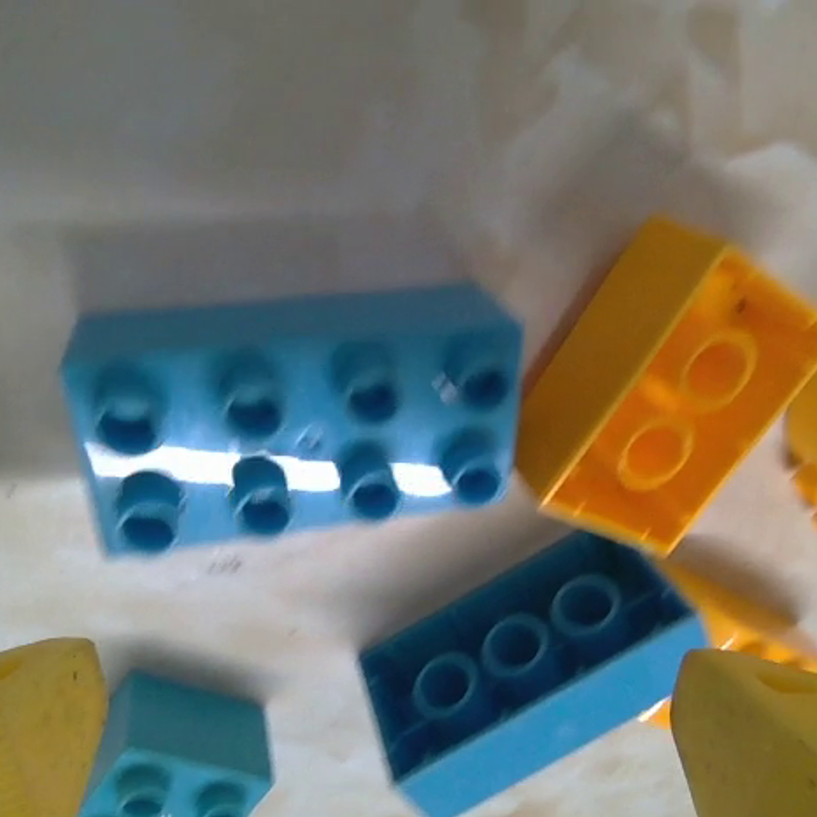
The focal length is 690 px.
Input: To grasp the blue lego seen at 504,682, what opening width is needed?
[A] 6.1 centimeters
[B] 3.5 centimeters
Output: B
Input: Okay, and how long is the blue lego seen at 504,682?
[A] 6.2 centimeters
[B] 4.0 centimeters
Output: A
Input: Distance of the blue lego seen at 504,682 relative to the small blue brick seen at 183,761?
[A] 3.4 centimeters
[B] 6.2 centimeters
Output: B
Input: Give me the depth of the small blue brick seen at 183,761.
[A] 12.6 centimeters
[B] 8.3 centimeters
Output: A
